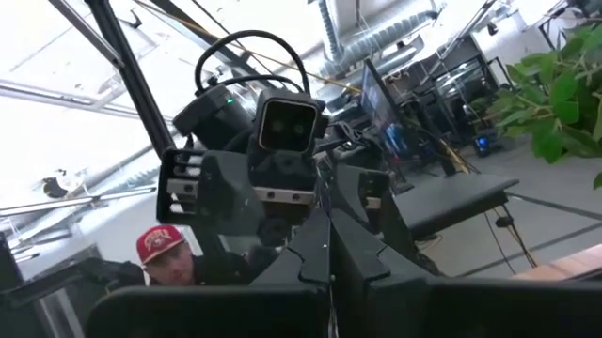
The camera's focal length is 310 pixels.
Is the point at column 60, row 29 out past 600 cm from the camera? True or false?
False

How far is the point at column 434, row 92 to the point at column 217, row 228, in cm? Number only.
575

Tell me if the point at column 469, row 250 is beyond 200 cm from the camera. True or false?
True

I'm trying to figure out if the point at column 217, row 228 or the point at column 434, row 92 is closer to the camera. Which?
point at column 217, row 228

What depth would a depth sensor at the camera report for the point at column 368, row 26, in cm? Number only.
458

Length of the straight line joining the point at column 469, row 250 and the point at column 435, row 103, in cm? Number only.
316

